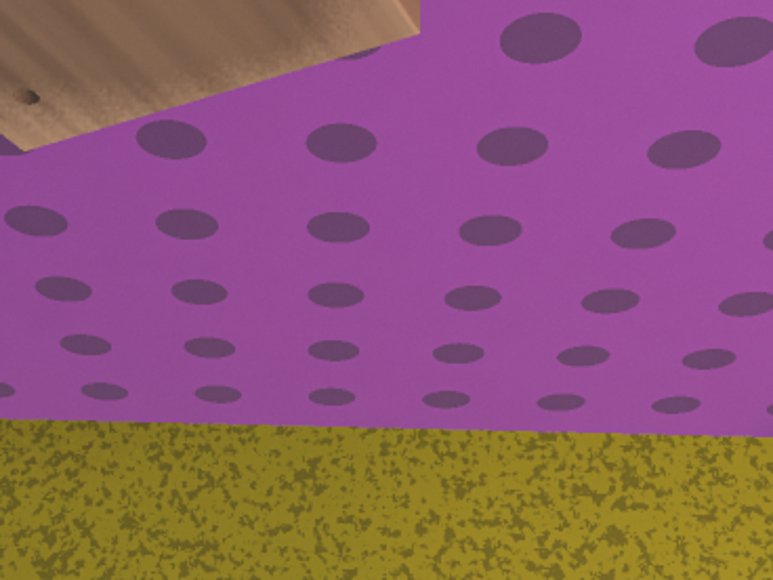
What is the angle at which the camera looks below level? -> ~27 deg.
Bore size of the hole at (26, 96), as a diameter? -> ~4 mm.
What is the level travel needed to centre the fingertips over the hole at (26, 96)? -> ~69 mm.
